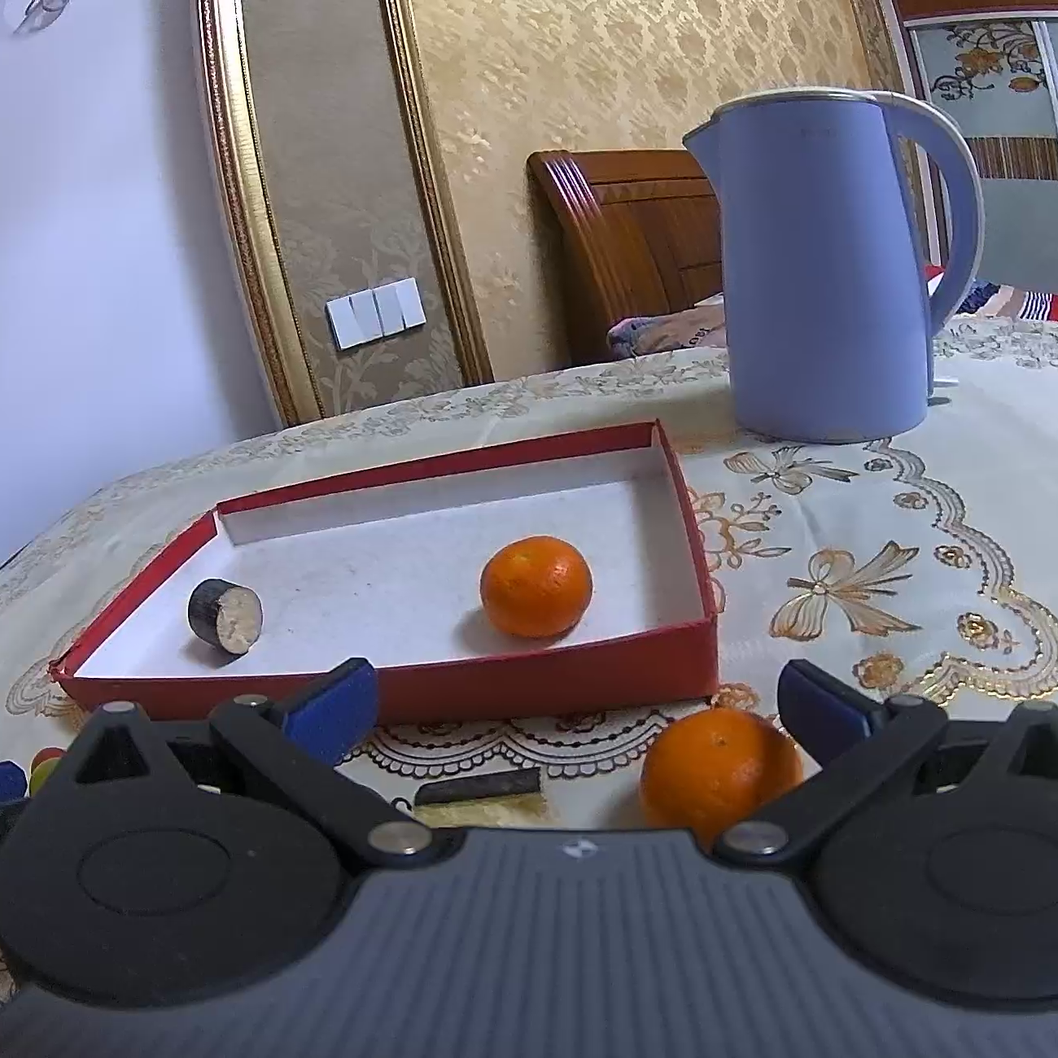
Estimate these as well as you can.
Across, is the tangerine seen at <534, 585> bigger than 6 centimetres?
no
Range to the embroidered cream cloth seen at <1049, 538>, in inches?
8.7 inches
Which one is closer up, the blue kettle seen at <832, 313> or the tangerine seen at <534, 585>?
the tangerine
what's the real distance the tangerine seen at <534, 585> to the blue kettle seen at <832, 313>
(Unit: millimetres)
253 millimetres
